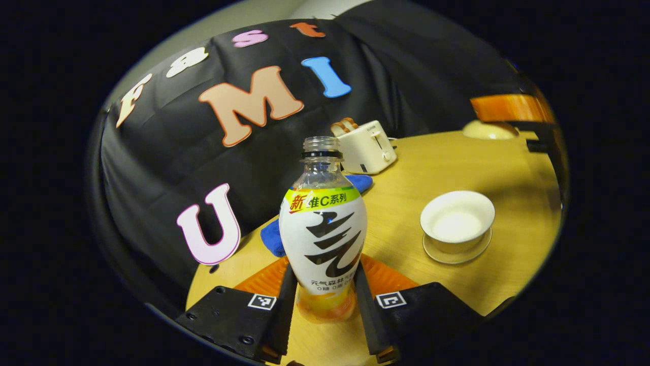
[request] So how far away from us is point [375, 69] in this picture?
a: 62.7cm
b: 99.3cm
[reply] a
[request] How far away from the viewer does point [408, 249] sit?
a: 30.2cm
b: 15.4cm
[reply] b
[request] Measured from the camera, is point [224, 145] farther than point [381, 168]?
a: Yes
b: No
[reply] a
[request] Judge whether point [328, 232] lies more than 3.9cm away from the camera.
a: No
b: Yes
[reply] b
[request] So how far away from us is point [337, 208] in this picture?
a: 4.0cm
b: 8.0cm
c: 1.0cm
d: 2.0cm
[reply] b
[request] Range to point [387, 127]?
a: 17.0cm
b: 72.8cm
c: 35.2cm
[reply] b
